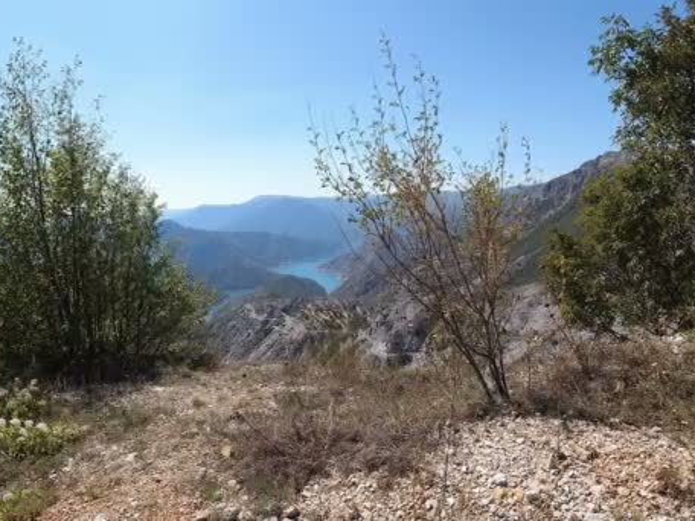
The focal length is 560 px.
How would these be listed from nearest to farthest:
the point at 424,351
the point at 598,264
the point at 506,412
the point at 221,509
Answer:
the point at 221,509, the point at 506,412, the point at 424,351, the point at 598,264

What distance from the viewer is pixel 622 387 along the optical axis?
564cm

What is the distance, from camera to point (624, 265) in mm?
16387

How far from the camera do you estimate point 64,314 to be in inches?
443

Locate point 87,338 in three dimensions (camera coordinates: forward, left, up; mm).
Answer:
(11578, 5435, -1641)

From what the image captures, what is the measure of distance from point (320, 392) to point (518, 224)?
415 cm

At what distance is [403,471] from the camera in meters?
4.62

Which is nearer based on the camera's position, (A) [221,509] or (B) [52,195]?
(A) [221,509]

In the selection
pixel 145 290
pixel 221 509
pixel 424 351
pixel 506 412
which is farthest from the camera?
pixel 145 290

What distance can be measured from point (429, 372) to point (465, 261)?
2.59 m

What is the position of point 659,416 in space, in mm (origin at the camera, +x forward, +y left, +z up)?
(5098, -2761, -1387)

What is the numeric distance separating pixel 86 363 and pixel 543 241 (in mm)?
16306

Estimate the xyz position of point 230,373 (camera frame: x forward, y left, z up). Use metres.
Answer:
(11.51, 2.41, -2.34)

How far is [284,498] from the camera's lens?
4.53 metres

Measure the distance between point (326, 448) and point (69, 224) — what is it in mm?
8225

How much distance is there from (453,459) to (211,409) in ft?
14.5

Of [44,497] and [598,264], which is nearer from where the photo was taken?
[44,497]

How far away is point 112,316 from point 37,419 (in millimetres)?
4857

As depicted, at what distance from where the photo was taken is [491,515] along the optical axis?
393cm

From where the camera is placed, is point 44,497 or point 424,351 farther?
point 424,351

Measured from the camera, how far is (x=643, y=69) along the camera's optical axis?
10.2m

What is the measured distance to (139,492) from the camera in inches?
198

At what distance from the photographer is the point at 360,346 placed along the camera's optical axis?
33.5 ft
